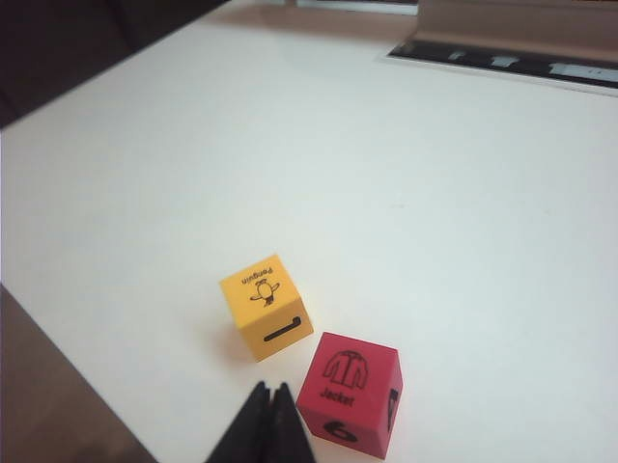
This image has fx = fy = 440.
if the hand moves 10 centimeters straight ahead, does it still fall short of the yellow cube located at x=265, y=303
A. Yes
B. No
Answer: A
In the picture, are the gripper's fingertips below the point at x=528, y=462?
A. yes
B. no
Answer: B
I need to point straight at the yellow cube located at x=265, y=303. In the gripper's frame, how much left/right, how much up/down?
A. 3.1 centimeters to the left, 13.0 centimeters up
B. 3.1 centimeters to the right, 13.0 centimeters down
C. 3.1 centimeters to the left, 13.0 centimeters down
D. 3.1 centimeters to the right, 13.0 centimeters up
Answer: C
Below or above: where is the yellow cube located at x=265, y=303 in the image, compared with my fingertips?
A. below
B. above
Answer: B
